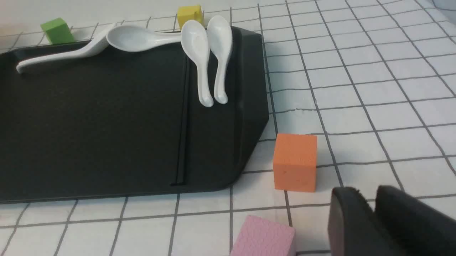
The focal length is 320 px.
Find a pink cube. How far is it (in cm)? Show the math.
Pixel: (263, 236)
Edges: (237, 235), (295, 235)
Apparent size = 295 − 237 = 58 px
Physical size ≈ 3.9 cm
Depth = focal length × physical size / apparent size = 320 × 3.9 / 58 = 21.5 cm
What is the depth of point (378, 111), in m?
0.326
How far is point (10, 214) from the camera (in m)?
0.297
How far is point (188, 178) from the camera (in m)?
0.296
